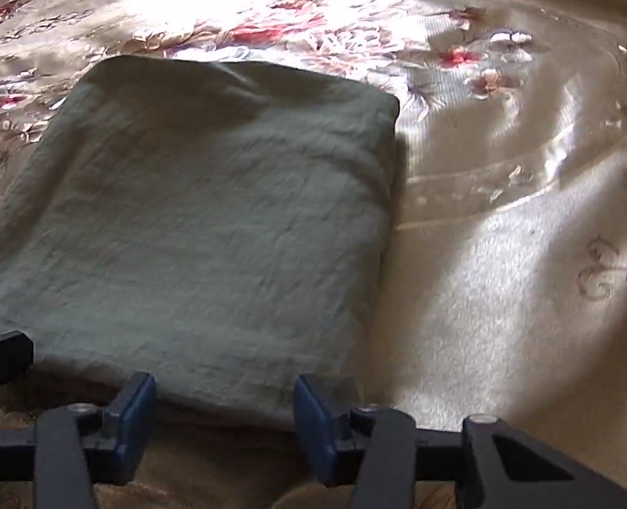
Looking through the camera, the bedspread seen at x=541, y=184 is about 26.0 centimetres away.
Looking through the camera, the folded pants seen at x=187, y=227 is about 23.1 centimetres away.
For pixel x=582, y=166 versus pixel x=548, y=391, closer to the camera is pixel x=548, y=391.
